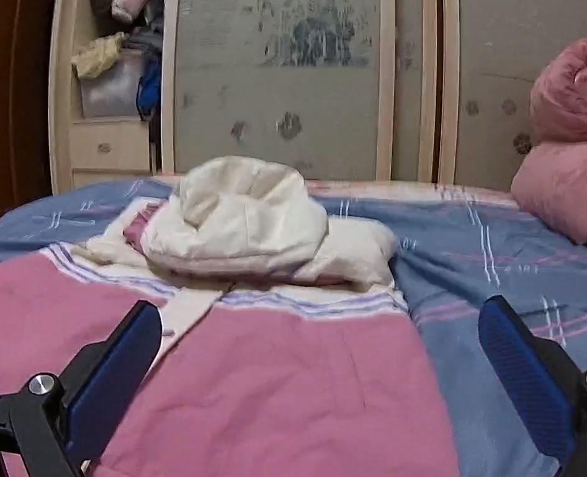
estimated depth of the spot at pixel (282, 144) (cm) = 128.0
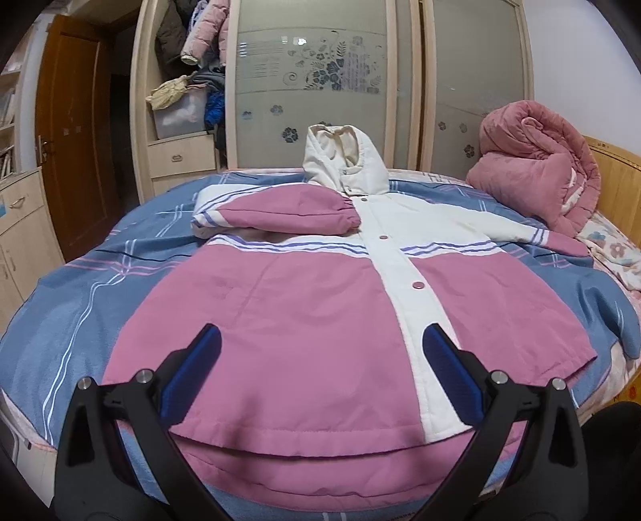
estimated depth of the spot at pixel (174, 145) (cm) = 107.5
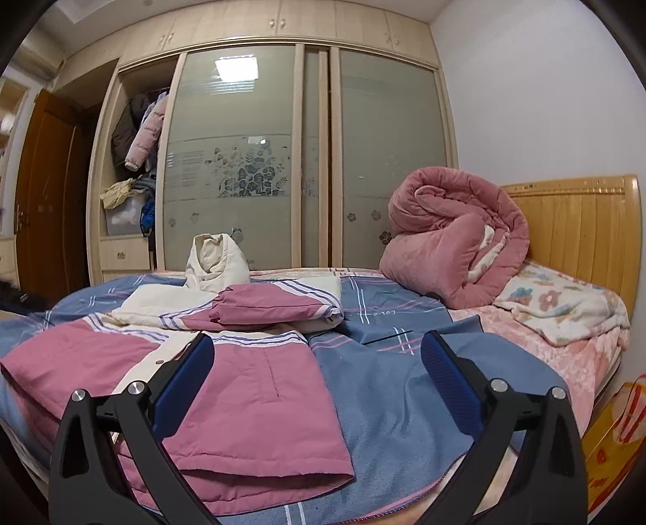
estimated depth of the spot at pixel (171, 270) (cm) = 121.8
